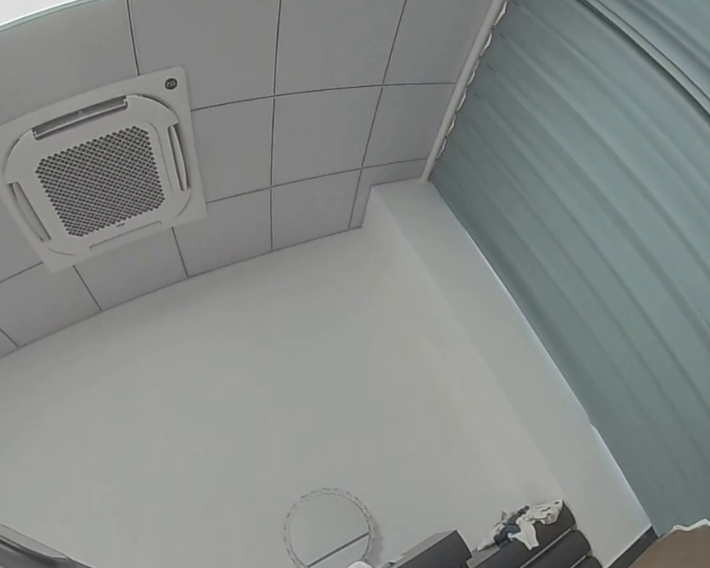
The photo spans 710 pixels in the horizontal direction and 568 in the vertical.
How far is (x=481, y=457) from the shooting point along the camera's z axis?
2370 mm

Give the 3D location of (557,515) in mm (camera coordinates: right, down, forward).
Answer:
(1060, 1190, 1834)

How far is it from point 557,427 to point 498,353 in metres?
0.562

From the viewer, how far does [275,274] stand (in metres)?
3.011

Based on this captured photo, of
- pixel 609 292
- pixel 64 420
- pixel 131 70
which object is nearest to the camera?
pixel 131 70

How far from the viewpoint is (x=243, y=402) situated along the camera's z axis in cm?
246.0

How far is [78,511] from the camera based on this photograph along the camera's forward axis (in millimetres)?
2004

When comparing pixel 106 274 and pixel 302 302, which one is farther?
pixel 302 302

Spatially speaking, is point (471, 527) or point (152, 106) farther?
point (471, 527)

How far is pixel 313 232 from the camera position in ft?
10.399

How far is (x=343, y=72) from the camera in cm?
221.7

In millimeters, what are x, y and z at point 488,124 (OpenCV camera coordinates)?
(751, -982, 2493)

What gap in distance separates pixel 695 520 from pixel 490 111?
262.3cm

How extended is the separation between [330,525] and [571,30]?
279.7cm

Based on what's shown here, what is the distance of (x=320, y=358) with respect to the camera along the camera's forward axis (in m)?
2.671

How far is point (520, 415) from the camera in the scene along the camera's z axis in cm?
217.5

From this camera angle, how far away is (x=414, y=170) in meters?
3.107

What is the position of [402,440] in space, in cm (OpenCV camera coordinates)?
(27.3, 92.0, 240.2)

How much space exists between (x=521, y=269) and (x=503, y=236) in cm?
24.0

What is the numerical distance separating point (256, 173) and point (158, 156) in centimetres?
58.5

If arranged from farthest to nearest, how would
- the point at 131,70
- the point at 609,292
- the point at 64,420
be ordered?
the point at 64,420 → the point at 609,292 → the point at 131,70

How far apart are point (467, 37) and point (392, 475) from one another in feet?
8.335

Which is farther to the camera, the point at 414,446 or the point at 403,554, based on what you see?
the point at 414,446
